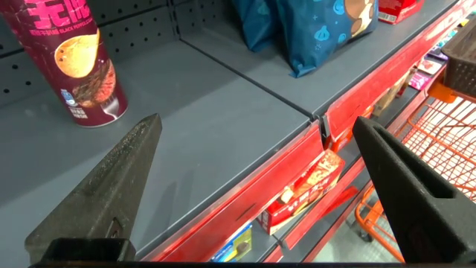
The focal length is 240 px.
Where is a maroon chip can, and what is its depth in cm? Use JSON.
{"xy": [53, 26], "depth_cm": 19.7}
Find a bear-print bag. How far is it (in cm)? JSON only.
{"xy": [323, 22], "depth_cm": 28.6}
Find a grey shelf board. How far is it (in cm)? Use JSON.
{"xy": [228, 123], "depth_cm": 26.2}
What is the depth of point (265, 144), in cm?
24.0
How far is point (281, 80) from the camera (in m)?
0.311
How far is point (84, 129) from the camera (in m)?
0.261
